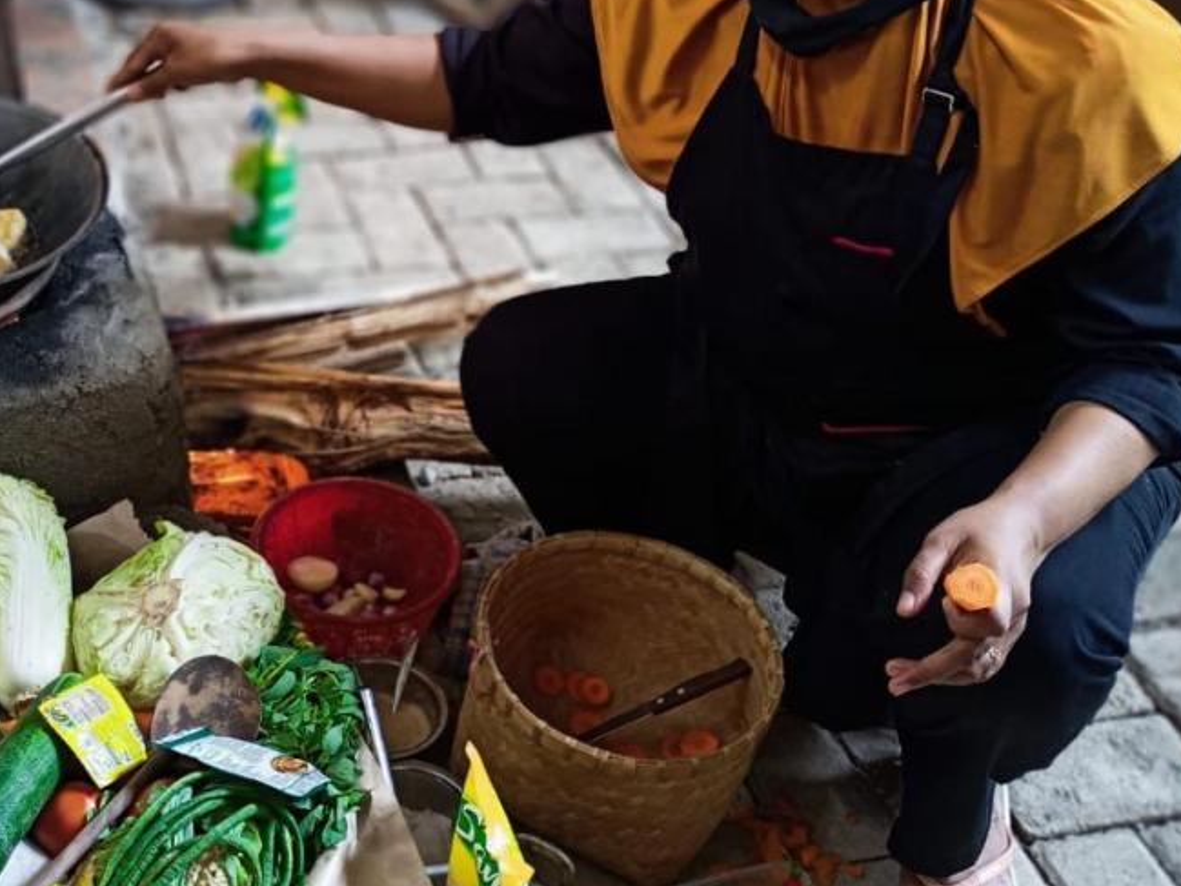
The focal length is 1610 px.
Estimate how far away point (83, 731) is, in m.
2.270
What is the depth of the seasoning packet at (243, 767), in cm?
217.4
